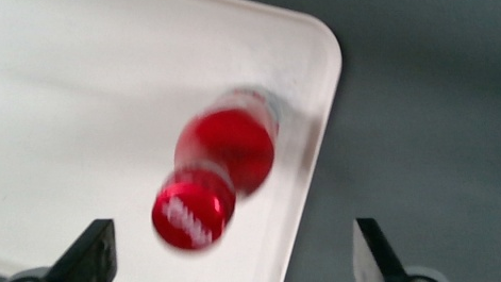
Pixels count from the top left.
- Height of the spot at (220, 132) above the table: 4.9 inches.
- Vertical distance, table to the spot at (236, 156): 5.1 inches.
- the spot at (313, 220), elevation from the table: 0.0 inches.
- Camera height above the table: 12.6 inches.
